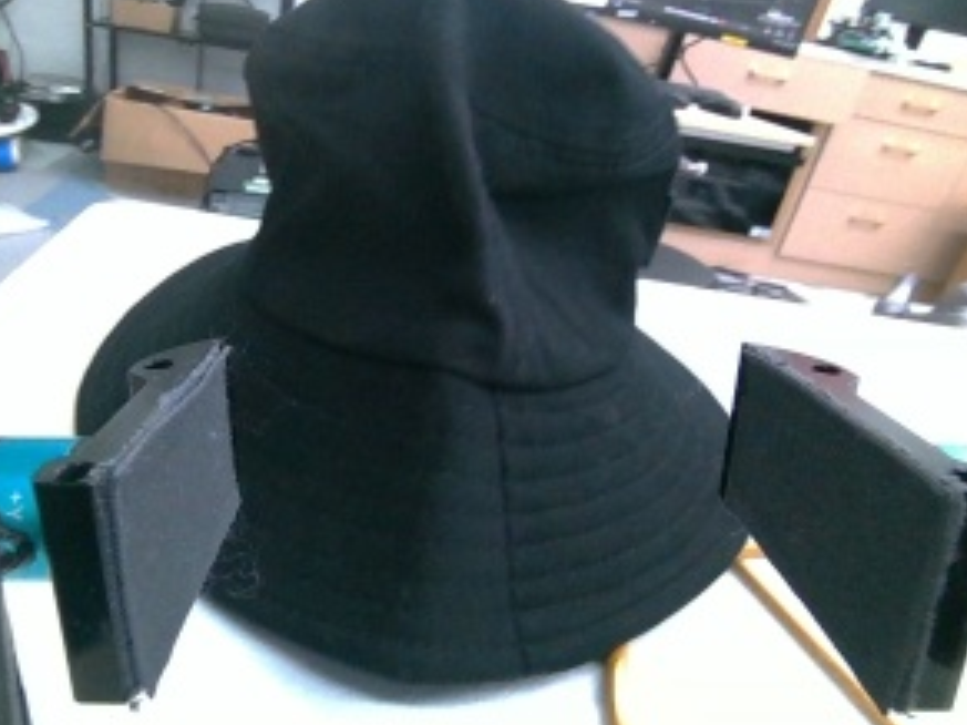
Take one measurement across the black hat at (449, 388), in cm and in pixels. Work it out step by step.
Actual size ≈ 18.6 cm
Edge pixels: (317, 649), (624, 47)
Apparent size = √((624 − 317)² + (649 − 47)²) = 676 px
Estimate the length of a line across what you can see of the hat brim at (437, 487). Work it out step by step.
Actual size ≈ 21.6 cm
Edge pixels: (76, 409), (735, 553)
Apparent size = √((735 − 76)² + (553 − 409)²) = 675 px
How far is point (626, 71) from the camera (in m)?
0.21
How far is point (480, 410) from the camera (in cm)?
17.8
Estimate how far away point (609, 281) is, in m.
0.25
